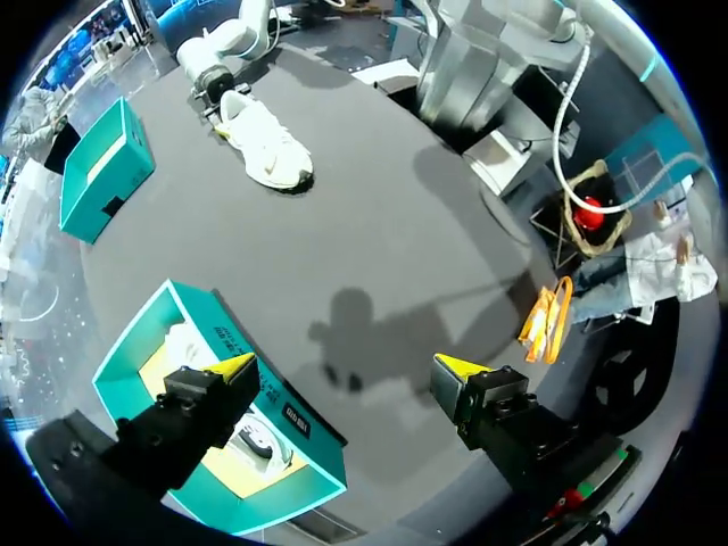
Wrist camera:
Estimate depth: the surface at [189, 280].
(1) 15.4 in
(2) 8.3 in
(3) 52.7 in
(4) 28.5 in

1

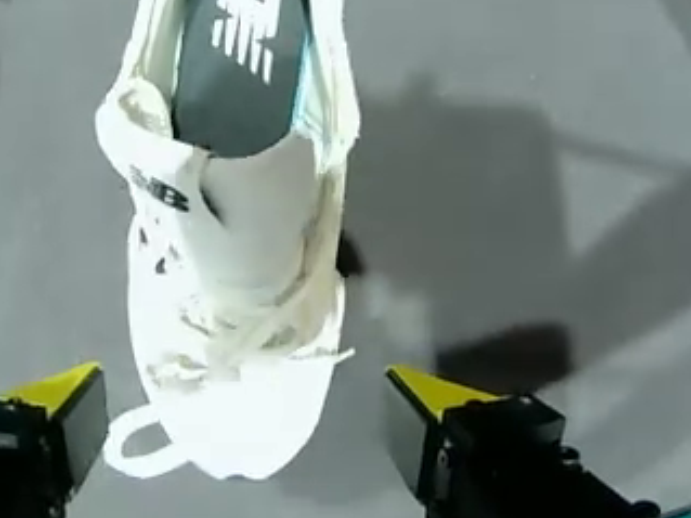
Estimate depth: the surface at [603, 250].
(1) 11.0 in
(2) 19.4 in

1

